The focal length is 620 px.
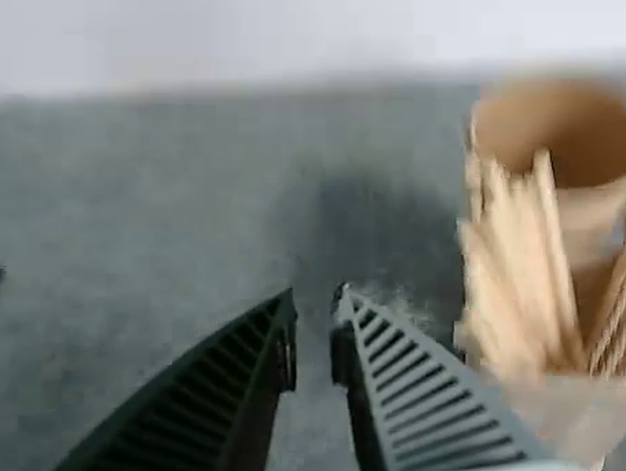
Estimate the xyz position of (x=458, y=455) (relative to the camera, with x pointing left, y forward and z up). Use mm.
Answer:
(-19, 84, -29)

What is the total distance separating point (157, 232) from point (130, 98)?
0.584 ft

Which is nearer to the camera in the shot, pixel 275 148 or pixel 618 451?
pixel 618 451

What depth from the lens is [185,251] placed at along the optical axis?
0.477m

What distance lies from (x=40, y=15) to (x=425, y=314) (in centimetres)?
43.8

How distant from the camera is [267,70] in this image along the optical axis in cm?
59.3

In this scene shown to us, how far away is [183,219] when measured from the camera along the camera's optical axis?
497mm

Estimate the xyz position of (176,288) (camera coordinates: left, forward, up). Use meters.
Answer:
(0.100, 0.459, -0.039)

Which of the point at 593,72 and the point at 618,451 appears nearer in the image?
the point at 618,451

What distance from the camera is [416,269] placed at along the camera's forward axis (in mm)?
422

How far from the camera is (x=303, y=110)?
0.540 m

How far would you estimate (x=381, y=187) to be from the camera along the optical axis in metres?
0.470

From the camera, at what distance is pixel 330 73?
1.916 ft

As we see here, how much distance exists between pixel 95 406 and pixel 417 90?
347 mm

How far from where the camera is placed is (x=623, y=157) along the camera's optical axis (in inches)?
10.92

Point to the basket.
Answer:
(581,416)

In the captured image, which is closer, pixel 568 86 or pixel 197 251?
pixel 568 86

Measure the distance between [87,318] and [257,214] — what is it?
0.146 m
